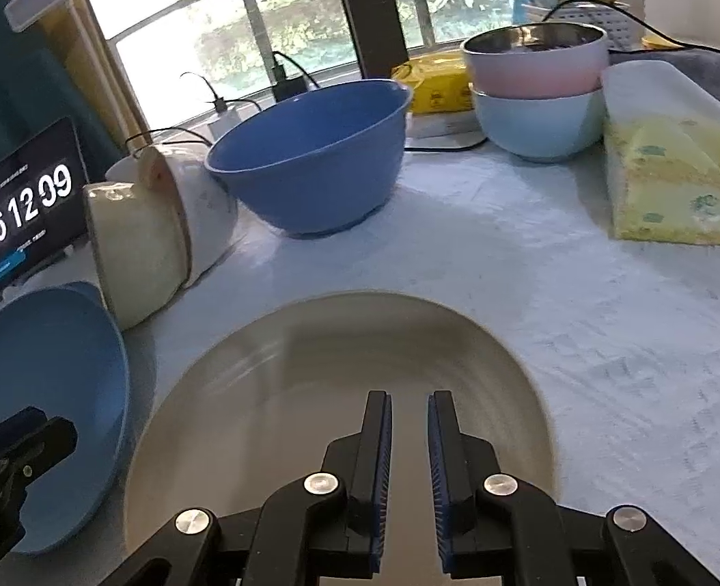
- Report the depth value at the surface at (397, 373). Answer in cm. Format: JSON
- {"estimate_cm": 20.2}
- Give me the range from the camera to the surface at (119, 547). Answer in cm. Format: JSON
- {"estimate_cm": 17.1}
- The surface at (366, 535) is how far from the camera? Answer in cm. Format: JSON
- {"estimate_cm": 7.0}
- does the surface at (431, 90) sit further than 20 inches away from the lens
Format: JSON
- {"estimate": false}
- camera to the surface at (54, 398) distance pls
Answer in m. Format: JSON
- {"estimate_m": 0.256}
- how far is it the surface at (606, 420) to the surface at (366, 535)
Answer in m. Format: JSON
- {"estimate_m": 0.133}
